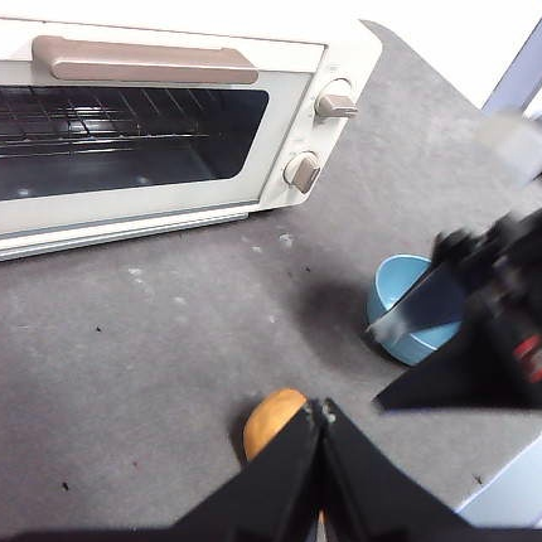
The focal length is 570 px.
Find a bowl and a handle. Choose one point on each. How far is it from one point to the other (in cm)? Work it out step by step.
Bowl: at (398, 271), depth ≈ 55.0 cm
Handle: at (71, 59), depth ≈ 30.3 cm
Difference in the image plane ≈ 22.9 cm
Depth difference = 55.0 − 30.3 = 24.7 cm
Distance = √(difference in the image plane² + depth difference²) = √(22.9² + 24.7²) = 33.7 cm
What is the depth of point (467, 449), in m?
0.500
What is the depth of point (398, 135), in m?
0.853
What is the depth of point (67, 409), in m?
0.379
